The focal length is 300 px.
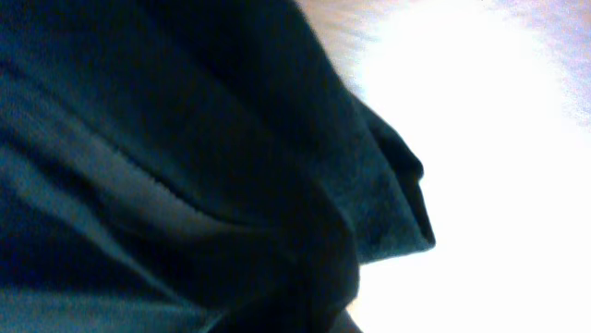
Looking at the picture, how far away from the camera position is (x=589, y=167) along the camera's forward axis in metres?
0.072
